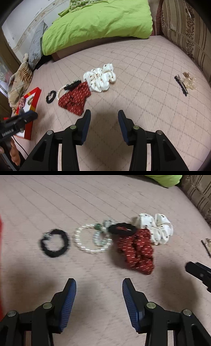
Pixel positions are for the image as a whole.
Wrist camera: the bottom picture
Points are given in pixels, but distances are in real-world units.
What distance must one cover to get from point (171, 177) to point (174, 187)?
0.170 m

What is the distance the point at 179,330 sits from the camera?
6.3 cm

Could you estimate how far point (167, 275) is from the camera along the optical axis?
0.772ft

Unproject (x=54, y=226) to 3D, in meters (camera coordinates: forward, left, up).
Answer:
(0.224, 0.099, 0.065)

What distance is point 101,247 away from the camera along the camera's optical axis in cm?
22.9

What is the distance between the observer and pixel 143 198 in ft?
1.135

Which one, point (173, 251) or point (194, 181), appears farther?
point (194, 181)

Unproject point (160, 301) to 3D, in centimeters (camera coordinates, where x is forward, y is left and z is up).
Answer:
(20.4, -10.0, -7.7)

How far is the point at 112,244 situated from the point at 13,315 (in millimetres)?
204

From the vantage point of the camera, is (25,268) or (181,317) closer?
(181,317)

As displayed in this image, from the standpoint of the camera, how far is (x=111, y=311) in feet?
0.586

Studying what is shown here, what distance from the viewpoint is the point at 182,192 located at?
0.509 metres

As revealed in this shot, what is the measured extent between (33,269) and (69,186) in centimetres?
25.3

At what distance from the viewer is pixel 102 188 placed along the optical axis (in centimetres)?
32.3

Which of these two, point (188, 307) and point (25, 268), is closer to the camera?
point (25, 268)

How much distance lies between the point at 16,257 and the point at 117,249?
0.184 metres

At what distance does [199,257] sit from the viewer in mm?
290
